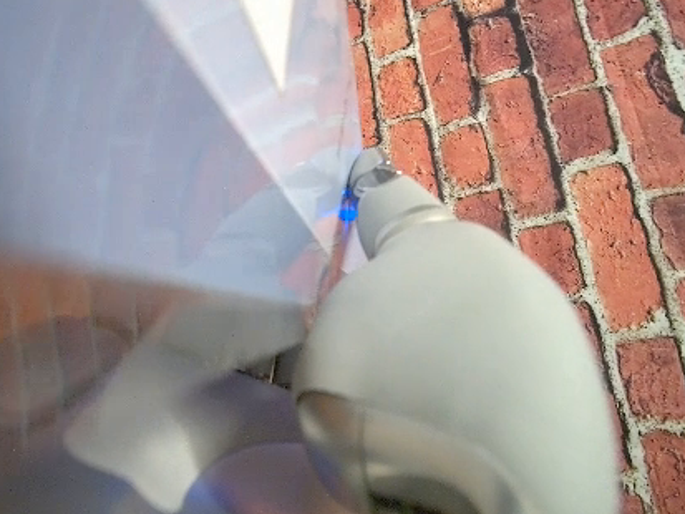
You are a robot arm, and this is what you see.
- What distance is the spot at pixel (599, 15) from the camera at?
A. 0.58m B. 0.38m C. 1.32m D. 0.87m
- A
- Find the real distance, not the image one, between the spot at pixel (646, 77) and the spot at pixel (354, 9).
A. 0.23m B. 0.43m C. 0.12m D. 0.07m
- B
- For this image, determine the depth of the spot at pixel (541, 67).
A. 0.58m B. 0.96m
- A
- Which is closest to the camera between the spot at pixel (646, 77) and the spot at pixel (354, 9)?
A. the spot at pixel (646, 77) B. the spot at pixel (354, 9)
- A
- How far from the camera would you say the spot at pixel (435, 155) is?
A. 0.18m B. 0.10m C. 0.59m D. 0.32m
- C
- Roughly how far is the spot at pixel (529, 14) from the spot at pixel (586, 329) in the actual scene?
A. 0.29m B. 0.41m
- B
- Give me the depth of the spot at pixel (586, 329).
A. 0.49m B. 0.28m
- A
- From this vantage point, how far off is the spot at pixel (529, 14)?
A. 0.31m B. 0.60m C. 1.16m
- B
